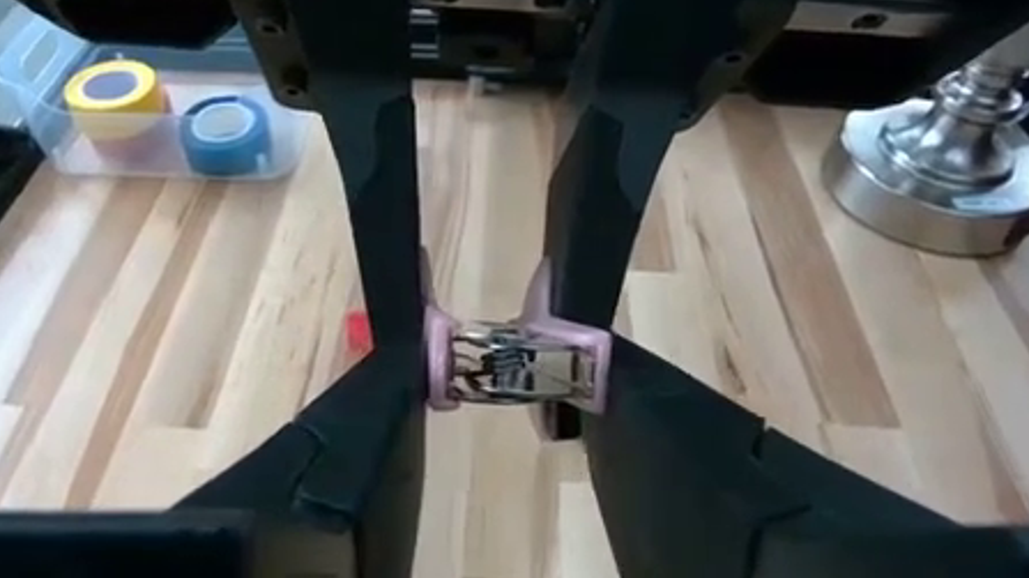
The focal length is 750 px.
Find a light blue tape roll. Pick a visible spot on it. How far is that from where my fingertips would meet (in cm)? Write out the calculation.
Where the fingertips would meet: pixel (507, 379), depth ≈ 11.0 cm
Light blue tape roll: pixel (226, 123), depth ≈ 51.9 cm
Ahead = object depth − fingertip depth = 51.9 − 11.0 = 40.9 cm
Right of the fingertips ≈ -15.7 cm
Down from the fingertips ≈ -10.6 cm
Straight-line distance = √(ahead² + right² + down²) = √(40.9² + (-15.7)² + (-10.6)²) = 45.1 cm
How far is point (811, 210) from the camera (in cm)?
50.5
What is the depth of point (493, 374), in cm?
9.6
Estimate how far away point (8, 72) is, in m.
0.483
